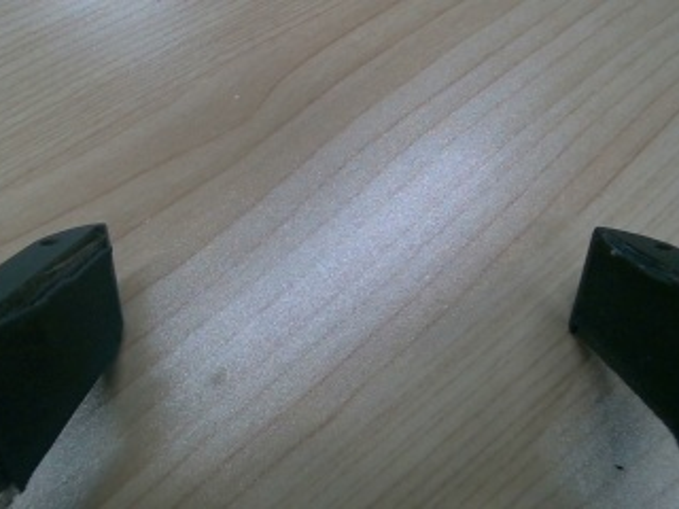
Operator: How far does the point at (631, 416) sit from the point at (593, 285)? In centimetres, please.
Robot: My estimate is 3.5 centimetres.
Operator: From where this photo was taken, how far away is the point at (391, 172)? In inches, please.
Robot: Looks like 4.5 inches.
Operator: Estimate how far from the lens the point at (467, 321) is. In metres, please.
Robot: The camera is 0.102 metres from the point at (467, 321).
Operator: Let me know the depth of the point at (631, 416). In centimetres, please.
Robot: Around 9.7 centimetres.
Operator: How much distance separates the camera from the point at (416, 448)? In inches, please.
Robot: Approximately 3.6 inches.
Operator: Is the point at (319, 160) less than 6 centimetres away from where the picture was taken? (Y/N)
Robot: N
